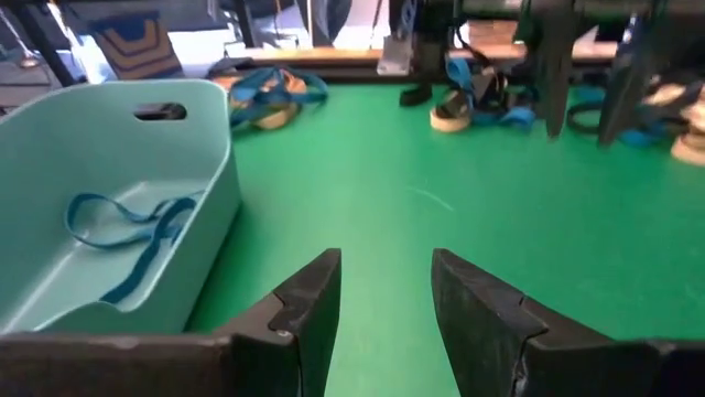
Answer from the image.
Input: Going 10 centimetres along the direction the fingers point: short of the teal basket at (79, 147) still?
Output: Yes.
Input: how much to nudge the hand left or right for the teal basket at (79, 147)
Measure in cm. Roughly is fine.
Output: 29 to the left
